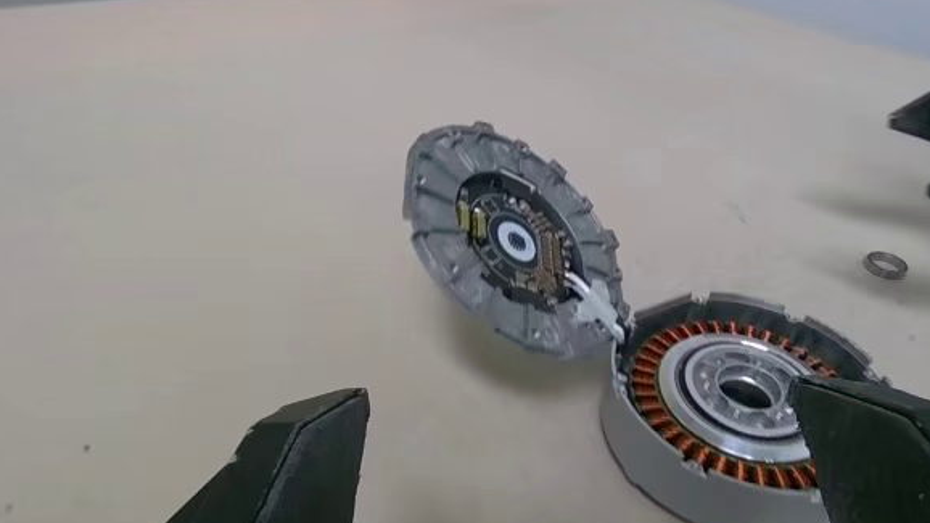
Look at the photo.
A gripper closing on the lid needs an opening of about 86 mm.
